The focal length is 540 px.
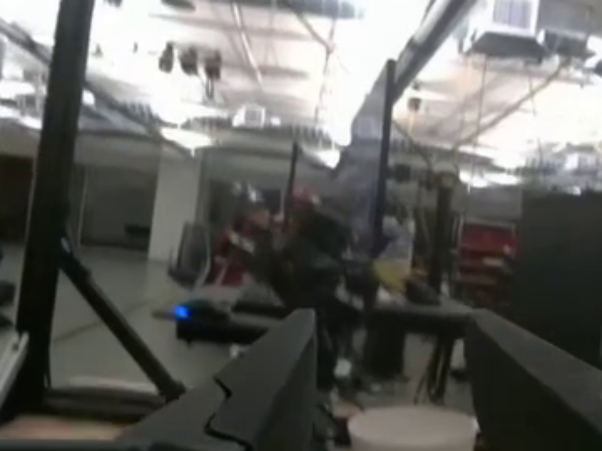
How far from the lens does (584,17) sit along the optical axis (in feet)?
13.410

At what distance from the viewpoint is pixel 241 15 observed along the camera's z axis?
4.559 m

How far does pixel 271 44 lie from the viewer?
472.8cm

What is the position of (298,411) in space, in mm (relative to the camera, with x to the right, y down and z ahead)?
(0, 28, 81)

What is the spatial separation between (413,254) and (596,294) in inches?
116.54

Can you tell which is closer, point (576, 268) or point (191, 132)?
point (576, 268)

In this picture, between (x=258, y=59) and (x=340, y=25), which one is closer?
(x=340, y=25)

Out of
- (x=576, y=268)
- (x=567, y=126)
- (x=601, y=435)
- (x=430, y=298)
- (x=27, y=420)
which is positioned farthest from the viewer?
(x=567, y=126)

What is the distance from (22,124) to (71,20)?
4.017m

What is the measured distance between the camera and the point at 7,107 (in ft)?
14.082

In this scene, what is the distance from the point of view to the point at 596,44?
422.4 cm

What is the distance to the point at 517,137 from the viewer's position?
184.99 inches

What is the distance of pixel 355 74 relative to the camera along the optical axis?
15.523ft

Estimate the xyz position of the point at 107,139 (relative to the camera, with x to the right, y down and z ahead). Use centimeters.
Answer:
(-172.3, -77.1, 505.7)

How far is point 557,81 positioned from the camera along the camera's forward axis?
460.4 centimetres

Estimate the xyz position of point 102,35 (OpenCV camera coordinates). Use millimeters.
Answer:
(-1757, -1693, 5035)

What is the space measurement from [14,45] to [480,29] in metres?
3.479

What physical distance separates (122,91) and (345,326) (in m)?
4.928

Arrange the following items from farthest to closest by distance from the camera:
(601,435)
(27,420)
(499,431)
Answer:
(27,420) → (499,431) → (601,435)

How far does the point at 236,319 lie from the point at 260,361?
120.3cm

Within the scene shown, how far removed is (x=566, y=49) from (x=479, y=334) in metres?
4.787

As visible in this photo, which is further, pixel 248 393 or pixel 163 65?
pixel 163 65

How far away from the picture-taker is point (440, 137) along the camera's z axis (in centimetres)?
478.0
